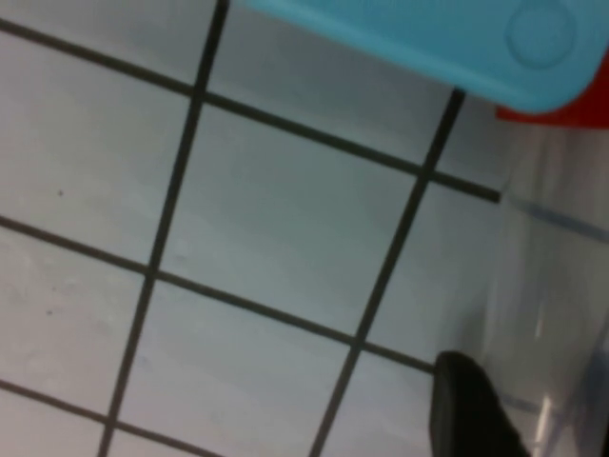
> How far does the point at (73, 107) lie from the point of view of this shot?
14 cm.
> How far does the point at (413, 289) lie from the point of view of this shot?
15 cm.
> How far does the point at (311, 131) lie from the point of view of this shot?
14 cm.
> How far does the point at (103, 142) lie from the point of view of this shot?
14 cm.
> How far does the point at (501, 365) lie from the point of view of this shot?
15 cm.
> How far does the point at (167, 119) lie from the point of view of this shot?
14 cm.
> Estimate the distance between the camera and the point at (446, 154).
14 cm.
